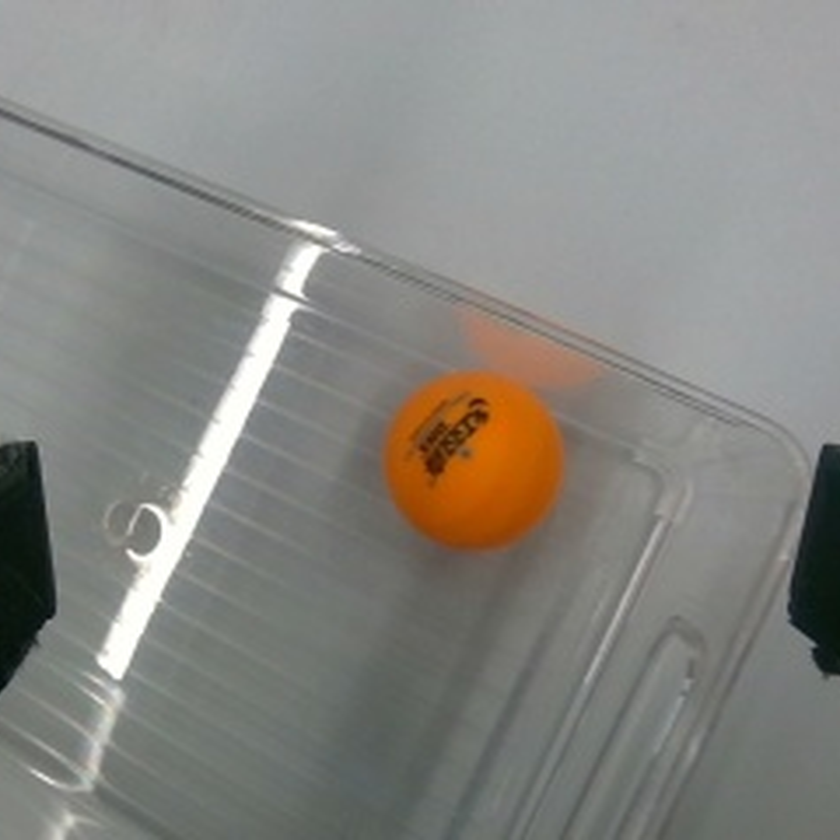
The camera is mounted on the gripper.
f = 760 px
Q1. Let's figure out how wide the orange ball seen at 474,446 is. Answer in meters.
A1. ~0.039 m.

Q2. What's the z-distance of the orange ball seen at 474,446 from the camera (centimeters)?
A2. ~15.7 cm.

